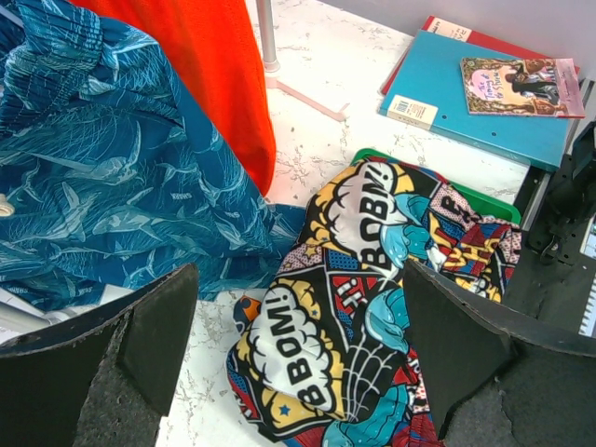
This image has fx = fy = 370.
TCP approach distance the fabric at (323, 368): 45 millimetres.
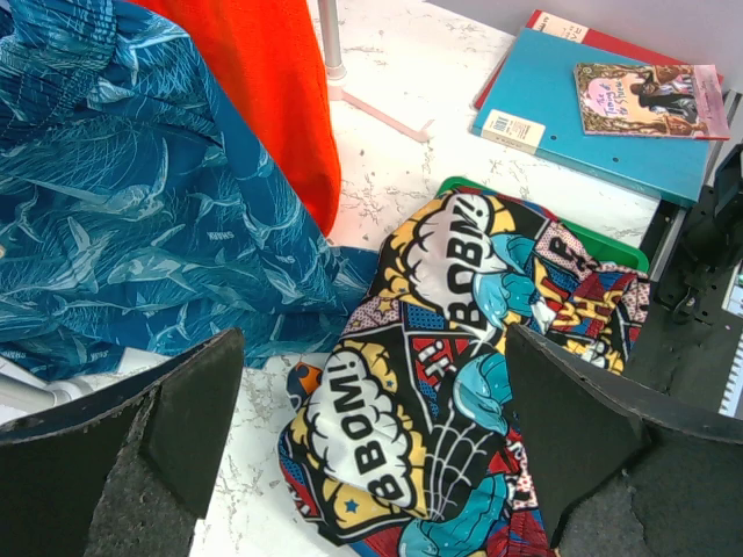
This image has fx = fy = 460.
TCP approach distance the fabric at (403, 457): 44 millimetres.
